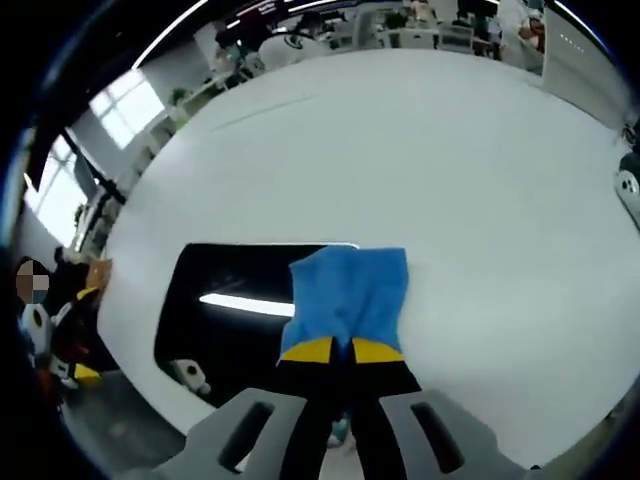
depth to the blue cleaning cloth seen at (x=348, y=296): 0.109 meters
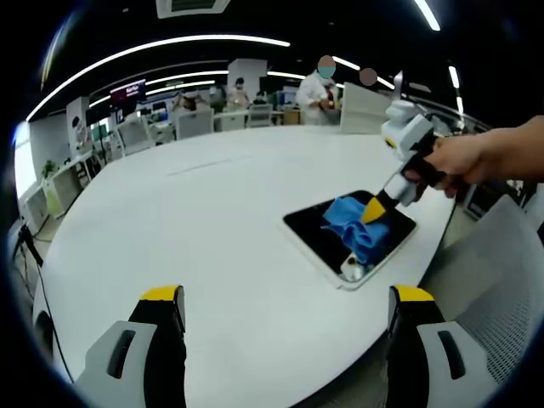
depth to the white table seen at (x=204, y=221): 0.296 meters
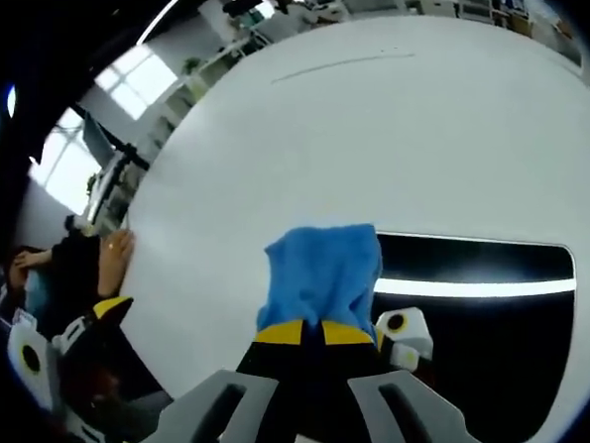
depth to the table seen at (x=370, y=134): 0.198 meters
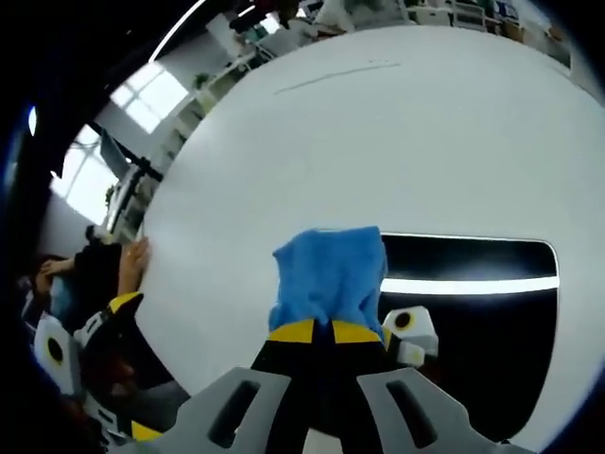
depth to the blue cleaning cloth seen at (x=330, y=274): 0.111 meters
